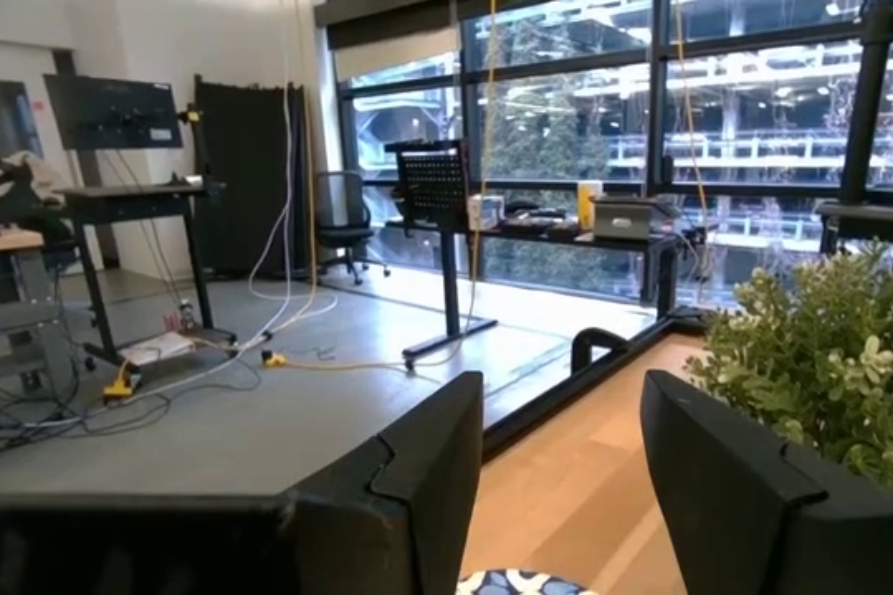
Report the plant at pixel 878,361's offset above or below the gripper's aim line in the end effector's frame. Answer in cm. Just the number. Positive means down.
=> 4.5
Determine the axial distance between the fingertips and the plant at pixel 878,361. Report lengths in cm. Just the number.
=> 10.8
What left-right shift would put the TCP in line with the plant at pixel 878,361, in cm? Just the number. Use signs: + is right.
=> 14.4
